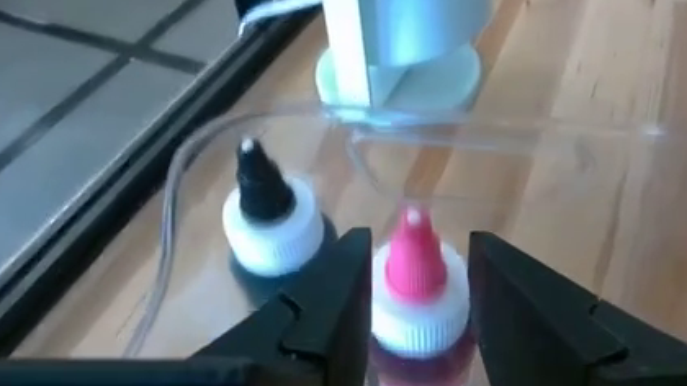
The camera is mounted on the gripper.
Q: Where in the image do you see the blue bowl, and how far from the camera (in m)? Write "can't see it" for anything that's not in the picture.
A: can't see it
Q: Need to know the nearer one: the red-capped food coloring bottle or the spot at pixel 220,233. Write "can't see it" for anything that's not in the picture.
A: The red-capped food coloring bottle.
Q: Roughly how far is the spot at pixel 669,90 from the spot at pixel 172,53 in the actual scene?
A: 1.847 m.
